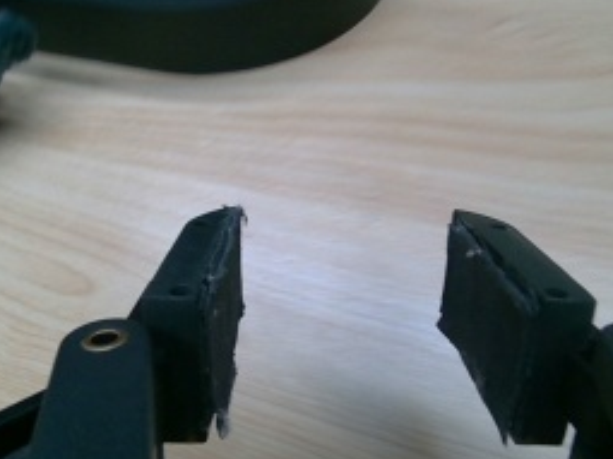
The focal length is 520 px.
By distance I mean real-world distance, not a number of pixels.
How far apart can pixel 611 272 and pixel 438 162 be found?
0.060 meters

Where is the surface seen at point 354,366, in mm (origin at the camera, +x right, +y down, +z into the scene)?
(12, 35, 134)

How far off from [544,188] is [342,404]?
0.299 ft

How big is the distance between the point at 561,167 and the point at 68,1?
18.4 cm

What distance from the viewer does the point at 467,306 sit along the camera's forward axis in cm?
9.1

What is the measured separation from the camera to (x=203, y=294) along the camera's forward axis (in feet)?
0.238

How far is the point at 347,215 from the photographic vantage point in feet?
0.531

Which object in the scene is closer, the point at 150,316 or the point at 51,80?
the point at 150,316

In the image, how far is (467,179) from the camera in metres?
0.166

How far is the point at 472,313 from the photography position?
89 mm

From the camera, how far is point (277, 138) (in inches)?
7.23

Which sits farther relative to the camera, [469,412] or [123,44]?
[123,44]

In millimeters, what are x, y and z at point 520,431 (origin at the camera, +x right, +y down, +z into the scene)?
(32, 30, 78)

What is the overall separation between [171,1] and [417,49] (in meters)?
0.114

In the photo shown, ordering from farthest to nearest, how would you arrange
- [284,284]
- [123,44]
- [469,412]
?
[123,44]
[284,284]
[469,412]

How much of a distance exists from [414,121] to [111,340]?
14.0 centimetres

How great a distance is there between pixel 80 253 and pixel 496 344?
130 mm

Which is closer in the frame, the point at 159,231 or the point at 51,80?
the point at 159,231

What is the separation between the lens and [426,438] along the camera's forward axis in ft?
0.401

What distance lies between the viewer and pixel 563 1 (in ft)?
0.700

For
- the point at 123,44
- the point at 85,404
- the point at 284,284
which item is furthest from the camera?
the point at 123,44

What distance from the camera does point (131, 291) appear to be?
153 millimetres

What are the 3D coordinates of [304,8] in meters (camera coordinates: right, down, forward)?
(-0.001, -0.081, 0.192)
